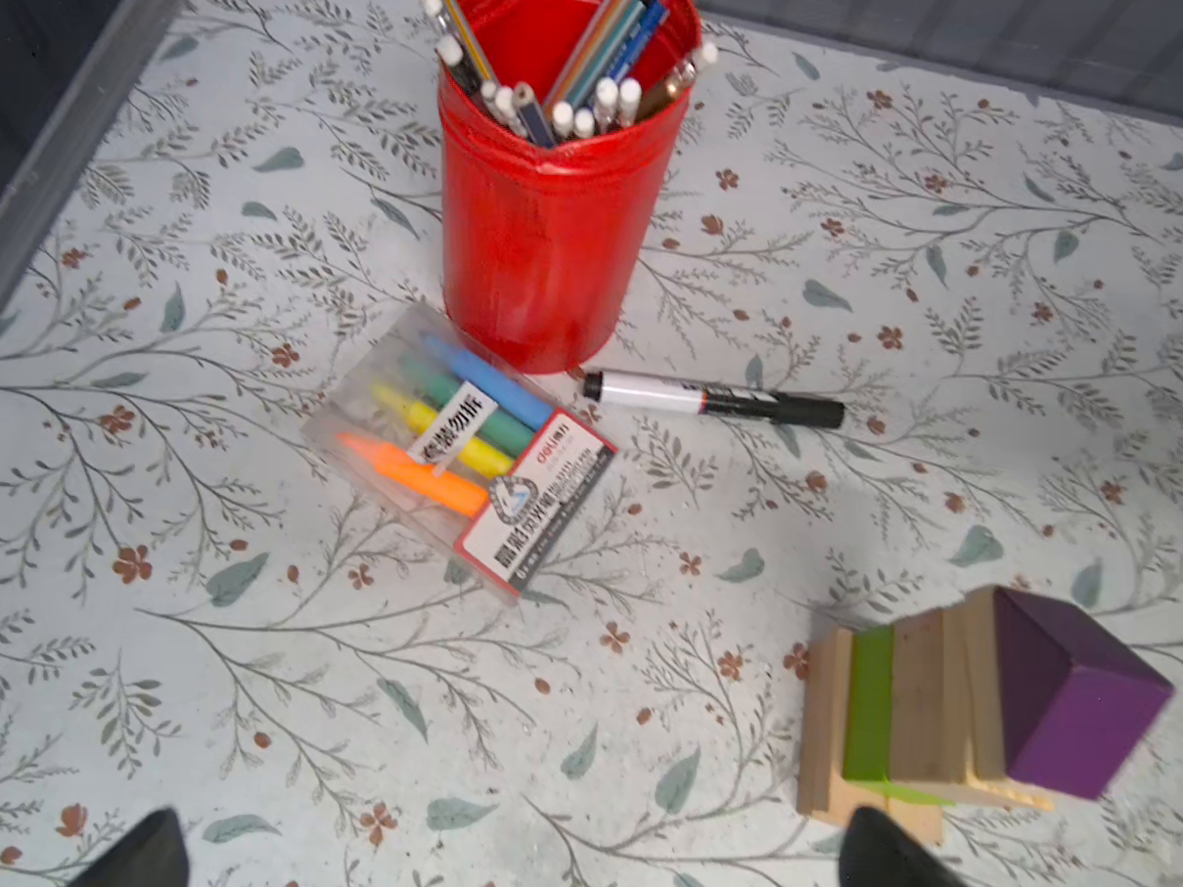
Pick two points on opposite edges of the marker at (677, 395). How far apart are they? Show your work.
True size ~ 14.6 cm
Edge pixels: (583, 385), (844, 414)
Apparent size = sqrt((844 - 583)**2 + (414 - 385)**2) = 263 px
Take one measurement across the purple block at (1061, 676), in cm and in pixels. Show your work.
True size ~ 4.9 cm
Edge pixels: (1005, 756), (1098, 624)
Apparent size = sqrt((1098 - 1005)**2 + (756 - 624)**2) = 161 px
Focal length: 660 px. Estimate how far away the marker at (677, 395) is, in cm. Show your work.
Distance from the camera = focal length * true size / apparent size = 660 * 14.6 / 263 = 36.6 cm
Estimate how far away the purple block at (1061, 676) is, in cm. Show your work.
Distance from the camera = focal length * true size / apparent size = 660 * 4.9 / 161 = 20.1 cm
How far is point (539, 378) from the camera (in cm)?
37.8
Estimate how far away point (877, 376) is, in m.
0.394
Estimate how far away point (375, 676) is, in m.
0.312
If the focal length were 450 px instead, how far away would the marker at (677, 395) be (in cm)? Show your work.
Distance from the camera = focal length * true size / apparent size = 450 * 14.6 / 263 = 25.0 cm
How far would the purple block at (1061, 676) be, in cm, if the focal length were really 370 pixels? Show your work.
Distance from the camera = focal length * true size / apparent size = 370 * 4.9 / 161 = 11.3 cm
